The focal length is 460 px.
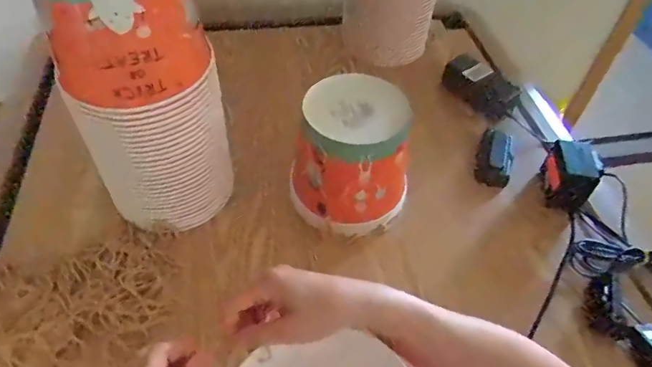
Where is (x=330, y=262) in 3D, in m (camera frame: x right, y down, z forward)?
(0.006, 0.106, 0.611)

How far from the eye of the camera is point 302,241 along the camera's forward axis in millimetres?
615

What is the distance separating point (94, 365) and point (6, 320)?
0.109 meters

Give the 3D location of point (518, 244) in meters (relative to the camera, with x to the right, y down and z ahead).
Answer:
(0.269, 0.086, 0.642)

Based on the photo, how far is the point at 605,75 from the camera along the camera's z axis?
1.249 metres

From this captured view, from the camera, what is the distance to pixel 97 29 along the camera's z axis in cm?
39.3

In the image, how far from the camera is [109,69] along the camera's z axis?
16.43 inches

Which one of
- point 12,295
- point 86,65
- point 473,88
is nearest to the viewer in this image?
point 86,65

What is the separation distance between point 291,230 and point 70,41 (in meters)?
0.338

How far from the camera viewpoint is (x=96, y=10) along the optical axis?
383 mm

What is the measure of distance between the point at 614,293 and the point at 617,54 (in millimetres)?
820

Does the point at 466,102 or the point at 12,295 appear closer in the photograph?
the point at 12,295

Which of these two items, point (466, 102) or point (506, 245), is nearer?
point (506, 245)

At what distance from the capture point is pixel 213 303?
544mm

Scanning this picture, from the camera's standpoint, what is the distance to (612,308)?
53.8 cm

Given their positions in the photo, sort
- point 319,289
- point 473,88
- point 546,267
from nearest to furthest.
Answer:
1. point 319,289
2. point 546,267
3. point 473,88

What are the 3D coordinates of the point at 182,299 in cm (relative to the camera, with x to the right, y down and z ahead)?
(-16.9, 13.6, 53.6)

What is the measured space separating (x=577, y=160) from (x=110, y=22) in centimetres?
60.5

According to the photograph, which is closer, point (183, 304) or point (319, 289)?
point (319, 289)

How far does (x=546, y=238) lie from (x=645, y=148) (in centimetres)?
99.3

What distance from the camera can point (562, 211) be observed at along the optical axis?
65.6cm

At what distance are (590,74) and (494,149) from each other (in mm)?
766

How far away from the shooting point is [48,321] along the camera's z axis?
502mm
